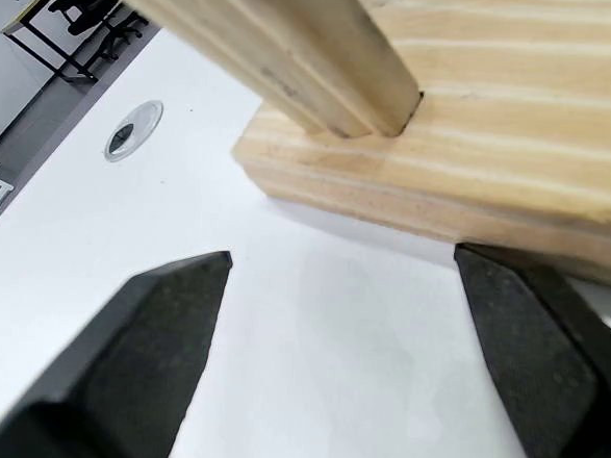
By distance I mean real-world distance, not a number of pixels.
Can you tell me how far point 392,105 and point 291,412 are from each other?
103 millimetres

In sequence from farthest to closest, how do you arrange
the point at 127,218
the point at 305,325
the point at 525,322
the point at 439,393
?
the point at 127,218, the point at 305,325, the point at 439,393, the point at 525,322

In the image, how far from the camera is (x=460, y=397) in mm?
84

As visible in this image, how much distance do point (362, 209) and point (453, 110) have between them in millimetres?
44

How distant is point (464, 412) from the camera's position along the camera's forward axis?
3.22 inches

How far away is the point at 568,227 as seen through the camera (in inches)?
2.64

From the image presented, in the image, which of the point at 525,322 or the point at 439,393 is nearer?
the point at 525,322

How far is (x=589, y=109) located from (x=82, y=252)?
0.28 m

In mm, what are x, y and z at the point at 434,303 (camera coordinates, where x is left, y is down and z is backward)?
(-42, 24, -100)

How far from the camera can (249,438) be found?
107 mm

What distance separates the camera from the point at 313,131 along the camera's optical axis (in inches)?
4.63

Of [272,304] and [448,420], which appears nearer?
[448,420]

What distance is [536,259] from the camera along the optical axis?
3.17 inches

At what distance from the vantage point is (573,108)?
7.2 cm

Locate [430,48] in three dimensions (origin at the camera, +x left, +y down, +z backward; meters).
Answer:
(-0.041, -0.060, -0.105)

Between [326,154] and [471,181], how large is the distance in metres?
0.05

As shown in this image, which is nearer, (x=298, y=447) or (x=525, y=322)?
(x=525, y=322)

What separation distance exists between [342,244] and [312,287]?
0.02m

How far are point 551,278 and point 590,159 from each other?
28 millimetres

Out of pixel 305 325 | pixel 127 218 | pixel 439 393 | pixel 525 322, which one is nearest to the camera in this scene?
pixel 525 322

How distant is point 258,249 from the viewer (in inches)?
5.95

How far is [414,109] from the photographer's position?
0.10 meters

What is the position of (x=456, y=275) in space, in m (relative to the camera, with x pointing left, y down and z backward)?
(-0.050, 0.015, -0.100)
